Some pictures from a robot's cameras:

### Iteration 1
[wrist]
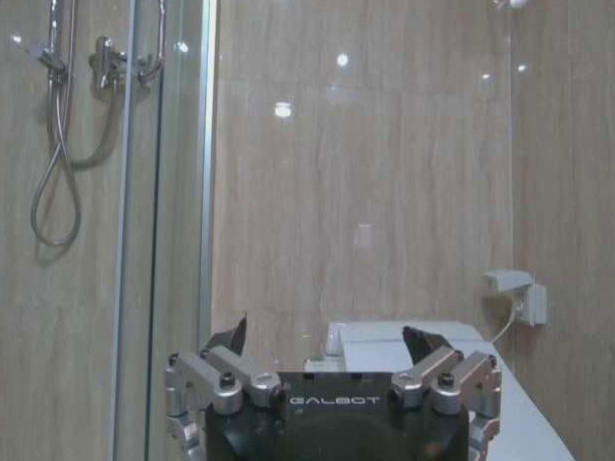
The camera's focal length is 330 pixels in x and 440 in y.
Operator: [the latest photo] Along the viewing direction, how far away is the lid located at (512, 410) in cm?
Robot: 60.8
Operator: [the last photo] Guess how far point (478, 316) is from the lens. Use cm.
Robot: 100.2

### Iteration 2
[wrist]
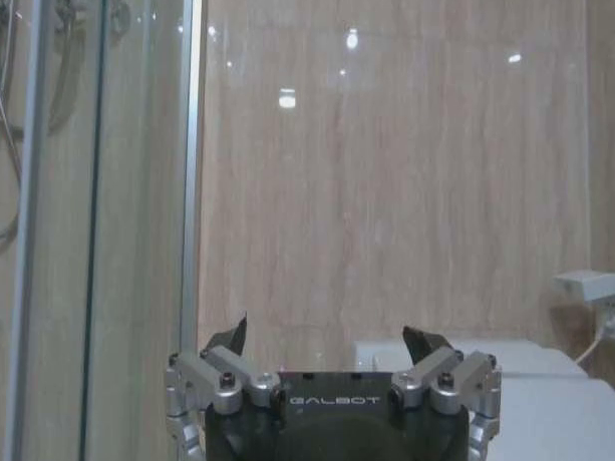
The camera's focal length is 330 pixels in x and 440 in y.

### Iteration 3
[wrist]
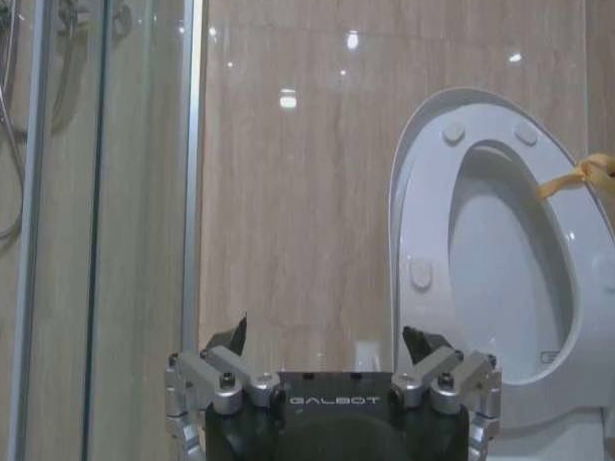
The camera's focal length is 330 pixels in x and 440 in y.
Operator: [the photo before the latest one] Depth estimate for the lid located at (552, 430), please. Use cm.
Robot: 42.3
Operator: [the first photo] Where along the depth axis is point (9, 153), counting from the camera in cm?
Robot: 99.5

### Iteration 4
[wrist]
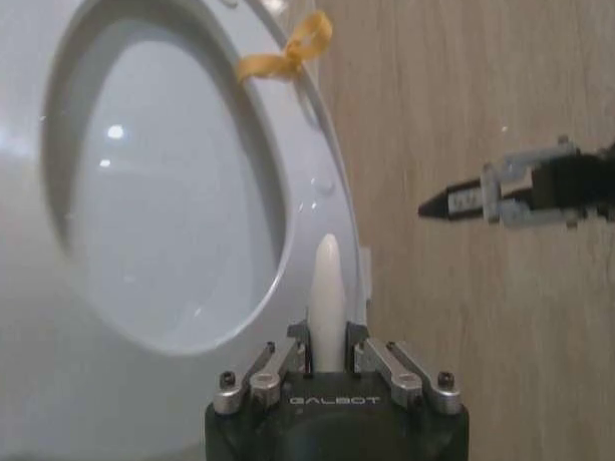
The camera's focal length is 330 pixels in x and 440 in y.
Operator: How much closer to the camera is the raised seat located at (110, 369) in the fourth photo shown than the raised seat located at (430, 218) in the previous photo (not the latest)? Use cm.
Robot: 30.6
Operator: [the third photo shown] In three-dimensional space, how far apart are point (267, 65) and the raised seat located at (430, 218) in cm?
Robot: 52.9
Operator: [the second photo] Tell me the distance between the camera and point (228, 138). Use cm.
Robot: 79.4
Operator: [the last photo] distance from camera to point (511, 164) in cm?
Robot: 20.5
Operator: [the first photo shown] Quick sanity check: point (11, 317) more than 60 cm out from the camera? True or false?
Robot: true
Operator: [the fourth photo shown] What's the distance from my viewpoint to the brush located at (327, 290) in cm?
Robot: 18.7
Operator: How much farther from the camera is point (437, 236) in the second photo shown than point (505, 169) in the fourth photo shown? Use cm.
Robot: 58.1
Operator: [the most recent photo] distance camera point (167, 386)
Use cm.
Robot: 24.0
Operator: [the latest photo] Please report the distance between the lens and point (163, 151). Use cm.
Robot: 33.2
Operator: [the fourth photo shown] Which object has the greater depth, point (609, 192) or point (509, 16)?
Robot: point (509, 16)
